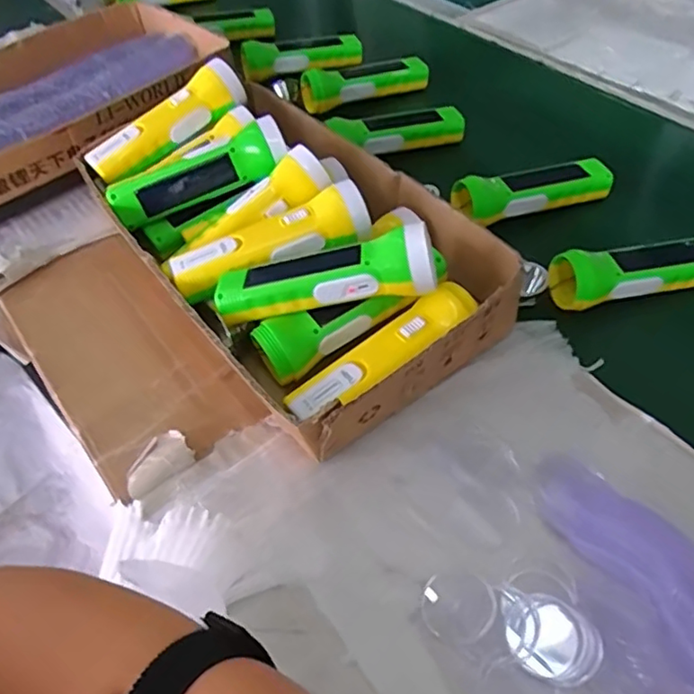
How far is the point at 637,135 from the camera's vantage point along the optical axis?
960mm

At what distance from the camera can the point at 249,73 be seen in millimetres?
801

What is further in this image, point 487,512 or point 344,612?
point 487,512

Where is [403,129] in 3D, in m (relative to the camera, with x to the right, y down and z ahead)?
(0.062, -0.241, 0.671)

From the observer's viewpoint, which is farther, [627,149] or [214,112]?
[627,149]

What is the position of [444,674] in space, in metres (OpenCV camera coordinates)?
(0.057, 0.192, 0.354)

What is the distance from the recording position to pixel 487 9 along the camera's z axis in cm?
91.0

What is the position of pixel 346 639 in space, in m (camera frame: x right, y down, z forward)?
(0.000, 0.175, 0.362)

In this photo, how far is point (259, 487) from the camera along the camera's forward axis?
0.431 meters

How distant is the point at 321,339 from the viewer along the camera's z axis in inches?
17.96

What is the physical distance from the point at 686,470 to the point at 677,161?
682mm

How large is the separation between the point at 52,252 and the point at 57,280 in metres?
0.047

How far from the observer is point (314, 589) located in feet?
1.257

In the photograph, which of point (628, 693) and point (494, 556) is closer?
point (628, 693)

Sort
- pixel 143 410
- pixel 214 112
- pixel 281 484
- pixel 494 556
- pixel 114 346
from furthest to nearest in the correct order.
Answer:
pixel 214 112 > pixel 114 346 > pixel 143 410 > pixel 281 484 > pixel 494 556

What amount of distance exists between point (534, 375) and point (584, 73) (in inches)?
19.47

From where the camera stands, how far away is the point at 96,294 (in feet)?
1.835

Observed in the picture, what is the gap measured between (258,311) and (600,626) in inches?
12.10

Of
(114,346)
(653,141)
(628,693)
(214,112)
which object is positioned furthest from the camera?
(653,141)

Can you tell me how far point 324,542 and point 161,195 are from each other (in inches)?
13.76

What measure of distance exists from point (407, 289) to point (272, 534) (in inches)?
7.62

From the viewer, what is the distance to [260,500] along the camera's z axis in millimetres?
425

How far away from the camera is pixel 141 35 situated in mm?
791
